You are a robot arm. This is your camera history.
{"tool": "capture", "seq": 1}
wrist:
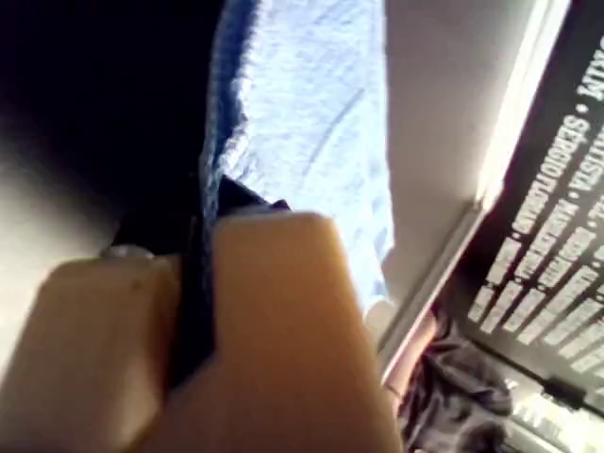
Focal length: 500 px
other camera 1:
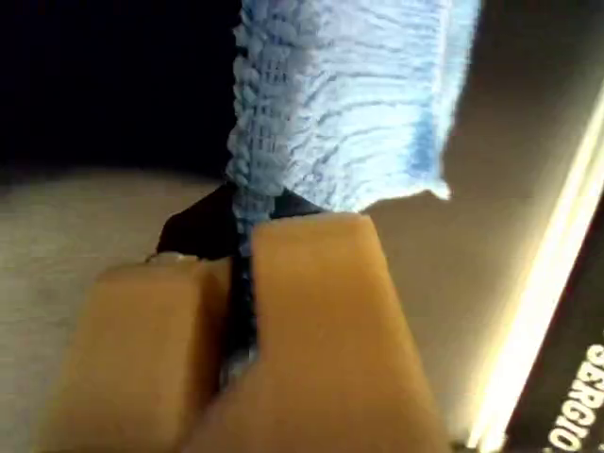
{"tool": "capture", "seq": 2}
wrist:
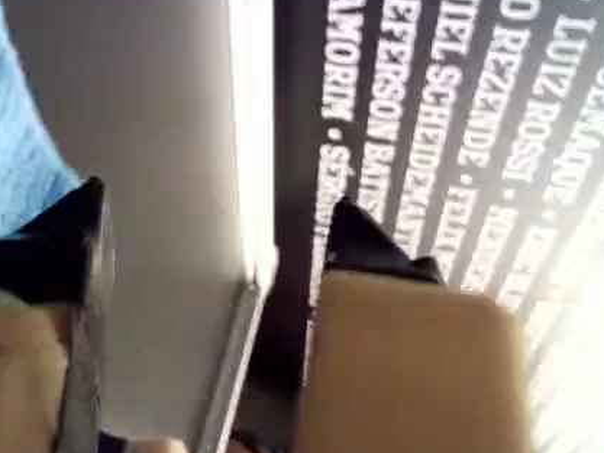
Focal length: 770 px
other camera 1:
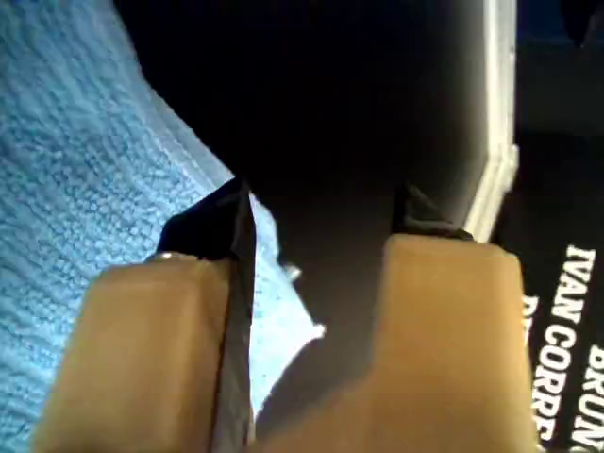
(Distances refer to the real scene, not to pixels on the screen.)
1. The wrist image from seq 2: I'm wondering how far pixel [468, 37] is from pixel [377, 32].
about 0.07 metres
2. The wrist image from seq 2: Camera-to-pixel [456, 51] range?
about 0.66 metres
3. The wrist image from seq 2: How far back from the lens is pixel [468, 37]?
about 0.65 metres
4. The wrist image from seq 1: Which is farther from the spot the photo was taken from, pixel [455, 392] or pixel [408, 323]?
pixel [455, 392]
